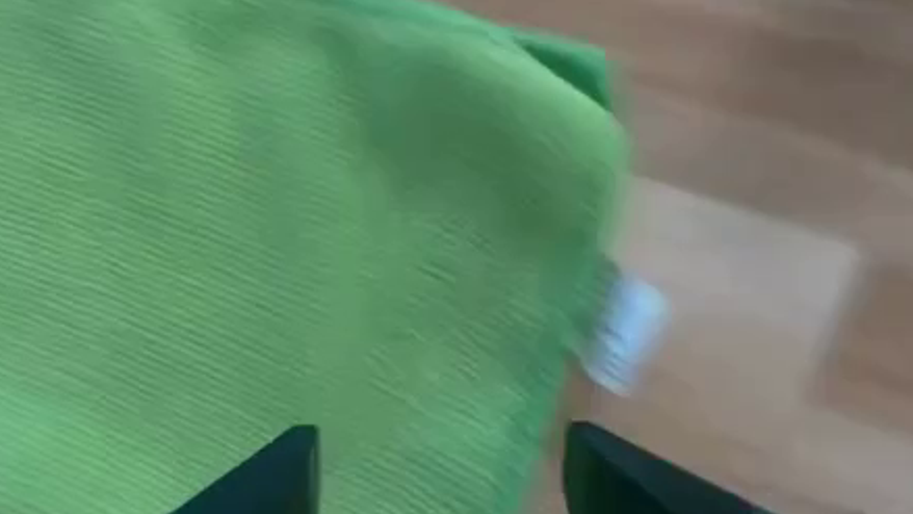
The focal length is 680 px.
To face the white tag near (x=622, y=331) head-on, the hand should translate 4.0 cm to the right and 0.7 cm up.
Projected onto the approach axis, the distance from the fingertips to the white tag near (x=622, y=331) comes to 3.7 cm.
